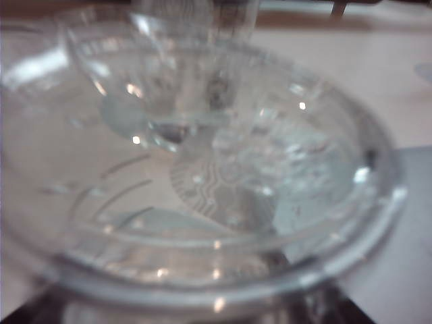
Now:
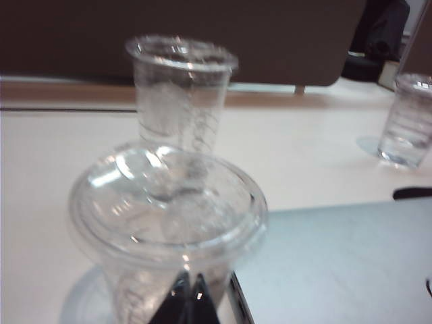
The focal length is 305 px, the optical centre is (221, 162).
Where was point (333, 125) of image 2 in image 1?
[383, 50]
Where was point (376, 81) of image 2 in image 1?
[427, 3]
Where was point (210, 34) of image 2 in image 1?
out of view
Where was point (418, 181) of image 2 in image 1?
out of view
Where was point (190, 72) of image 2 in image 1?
out of view
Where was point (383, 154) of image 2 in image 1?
out of view
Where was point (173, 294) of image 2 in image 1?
on the gripper
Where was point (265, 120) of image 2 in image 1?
[299, 43]
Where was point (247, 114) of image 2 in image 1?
[276, 36]
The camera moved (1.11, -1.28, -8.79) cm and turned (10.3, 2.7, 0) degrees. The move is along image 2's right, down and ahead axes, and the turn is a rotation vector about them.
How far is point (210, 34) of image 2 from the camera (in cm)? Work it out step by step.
Match in image 1: out of view, so can't triangulate
Depth ≈ 61.1 cm
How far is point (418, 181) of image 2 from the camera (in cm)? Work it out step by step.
Match in image 1: out of view, so can't triangulate
Depth ≈ 46.2 cm
